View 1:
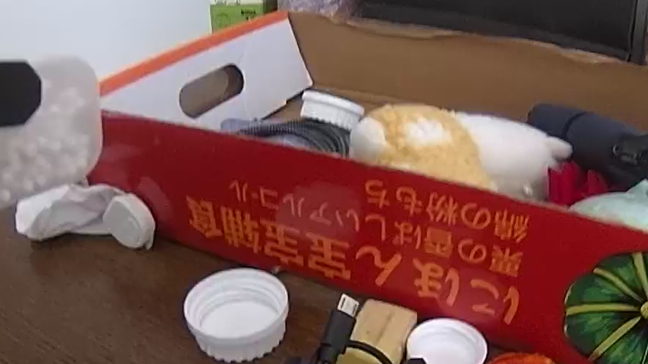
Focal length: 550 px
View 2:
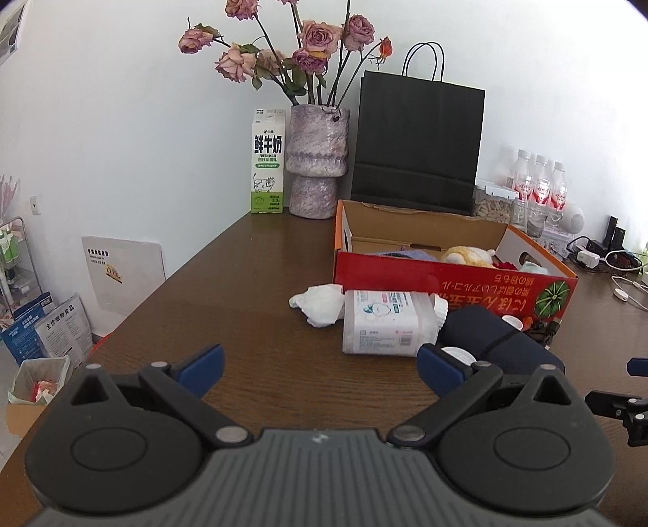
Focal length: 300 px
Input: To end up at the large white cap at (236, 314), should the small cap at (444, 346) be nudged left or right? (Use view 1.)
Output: Left
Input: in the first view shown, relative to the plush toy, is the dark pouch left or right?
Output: Right
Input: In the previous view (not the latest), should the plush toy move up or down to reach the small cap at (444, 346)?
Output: Down
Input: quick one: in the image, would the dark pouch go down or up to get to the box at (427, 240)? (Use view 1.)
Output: Down
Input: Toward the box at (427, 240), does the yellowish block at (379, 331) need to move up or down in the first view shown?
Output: Up
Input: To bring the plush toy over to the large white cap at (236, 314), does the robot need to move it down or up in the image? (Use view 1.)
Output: Down
